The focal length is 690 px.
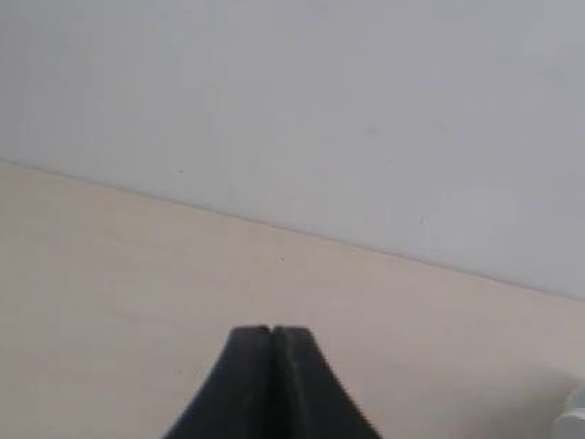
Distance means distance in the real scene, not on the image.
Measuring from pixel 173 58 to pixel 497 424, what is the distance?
1.358ft

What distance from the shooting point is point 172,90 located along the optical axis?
0.65 meters

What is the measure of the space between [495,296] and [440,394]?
0.21 metres

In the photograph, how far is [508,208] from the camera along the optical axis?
720 mm

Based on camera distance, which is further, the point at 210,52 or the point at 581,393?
the point at 210,52

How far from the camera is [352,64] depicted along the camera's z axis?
25.49 inches

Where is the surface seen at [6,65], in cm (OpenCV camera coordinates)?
(-26.7, -14.4, 63.7)

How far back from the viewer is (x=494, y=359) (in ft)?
1.97

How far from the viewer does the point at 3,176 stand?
25.39 inches

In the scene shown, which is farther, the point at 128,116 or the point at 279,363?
the point at 128,116

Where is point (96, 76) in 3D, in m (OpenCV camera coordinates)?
(-0.185, -0.135, 0.644)

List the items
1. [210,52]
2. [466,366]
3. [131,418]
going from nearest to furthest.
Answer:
[131,418], [466,366], [210,52]

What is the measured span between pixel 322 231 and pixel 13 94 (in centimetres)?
33.3

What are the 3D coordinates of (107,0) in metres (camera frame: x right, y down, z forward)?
(-0.167, -0.197, 0.614)

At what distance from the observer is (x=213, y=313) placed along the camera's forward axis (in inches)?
21.34

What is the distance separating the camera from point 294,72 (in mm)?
649

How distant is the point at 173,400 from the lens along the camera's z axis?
1.451ft

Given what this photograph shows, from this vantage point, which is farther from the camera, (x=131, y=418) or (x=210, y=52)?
(x=210, y=52)

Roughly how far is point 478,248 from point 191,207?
11.95 inches

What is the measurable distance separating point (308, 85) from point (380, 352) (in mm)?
258

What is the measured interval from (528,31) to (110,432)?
0.50 metres

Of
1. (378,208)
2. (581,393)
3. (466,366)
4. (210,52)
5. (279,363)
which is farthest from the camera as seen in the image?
(378,208)

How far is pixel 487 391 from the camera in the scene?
55.4 cm
